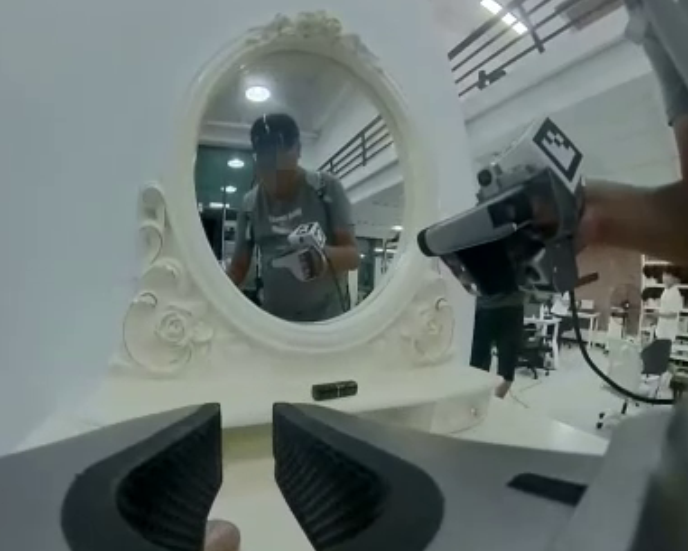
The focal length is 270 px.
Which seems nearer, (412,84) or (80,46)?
(80,46)

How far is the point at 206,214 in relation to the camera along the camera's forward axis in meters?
0.402

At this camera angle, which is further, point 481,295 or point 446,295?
point 446,295

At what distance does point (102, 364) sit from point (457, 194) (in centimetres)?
83.9

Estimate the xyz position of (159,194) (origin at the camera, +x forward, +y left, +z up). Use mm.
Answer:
(343, 276, 129)

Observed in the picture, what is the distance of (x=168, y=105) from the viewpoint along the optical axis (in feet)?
1.130

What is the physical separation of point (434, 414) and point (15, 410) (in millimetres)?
742

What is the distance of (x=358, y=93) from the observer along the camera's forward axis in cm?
57.8

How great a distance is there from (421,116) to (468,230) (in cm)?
53.1

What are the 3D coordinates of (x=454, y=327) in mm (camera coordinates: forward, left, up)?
(669, -266, -123)

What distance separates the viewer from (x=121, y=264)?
1.057 ft

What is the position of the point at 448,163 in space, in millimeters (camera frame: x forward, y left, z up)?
(678, -272, 274)

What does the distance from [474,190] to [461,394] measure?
20.40 inches

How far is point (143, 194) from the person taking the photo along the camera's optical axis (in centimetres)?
33.2

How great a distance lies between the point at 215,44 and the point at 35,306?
0.581m

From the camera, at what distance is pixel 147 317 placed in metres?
0.338

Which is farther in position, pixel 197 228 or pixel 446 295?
pixel 446 295

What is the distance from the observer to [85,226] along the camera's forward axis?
0.290m

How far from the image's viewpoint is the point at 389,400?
40.0 centimetres

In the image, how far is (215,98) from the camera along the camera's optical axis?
0.397 m

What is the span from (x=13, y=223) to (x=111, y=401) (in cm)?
34.7
